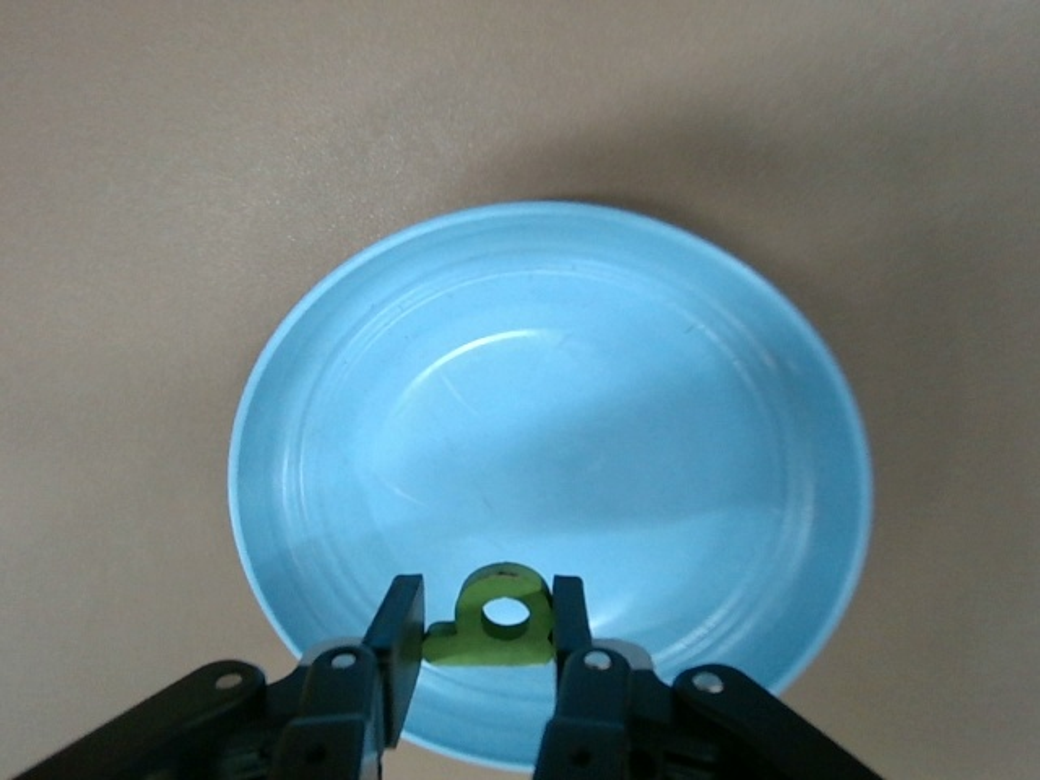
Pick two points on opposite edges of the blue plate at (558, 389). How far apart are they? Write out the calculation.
Actual size ≈ 18.6 cm
Edges: (238, 413), (866, 461)
Apparent size = √((866 - 238)² + (461 - 413)²) = 630 px
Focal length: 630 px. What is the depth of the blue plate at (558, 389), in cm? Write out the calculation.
Depth = focal length × actual size / apparent size = 630 × 18.6 / 630 = 18.6 cm
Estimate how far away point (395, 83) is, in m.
0.183
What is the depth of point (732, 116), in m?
0.180
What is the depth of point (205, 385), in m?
0.217
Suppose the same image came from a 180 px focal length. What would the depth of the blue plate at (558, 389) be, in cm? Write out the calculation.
Depth = focal length × actual size / apparent size = 180 × 18.6 / 630 = 5.3 cm
